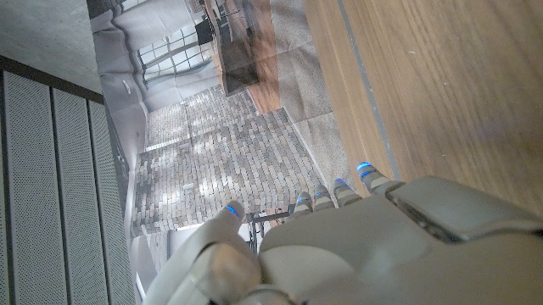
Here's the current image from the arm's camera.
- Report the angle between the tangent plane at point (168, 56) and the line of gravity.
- 2 deg
